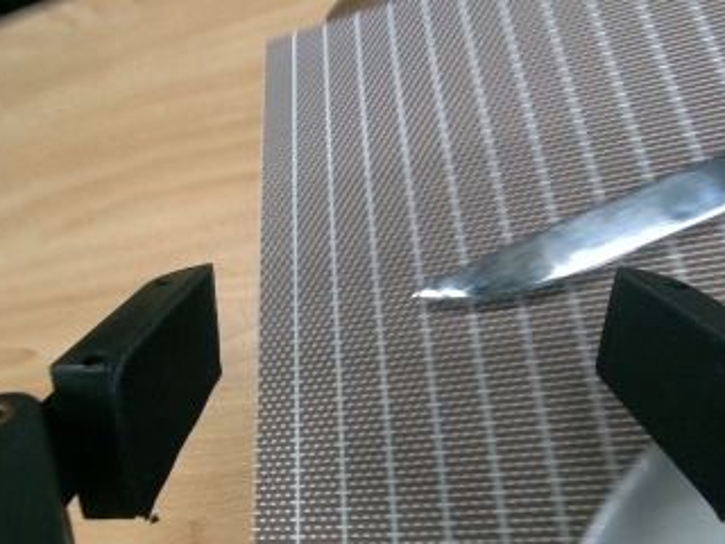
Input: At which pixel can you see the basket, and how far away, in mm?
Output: I can't find the basket in this picture.
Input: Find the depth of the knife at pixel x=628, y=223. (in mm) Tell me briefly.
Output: Approximately 127 mm.
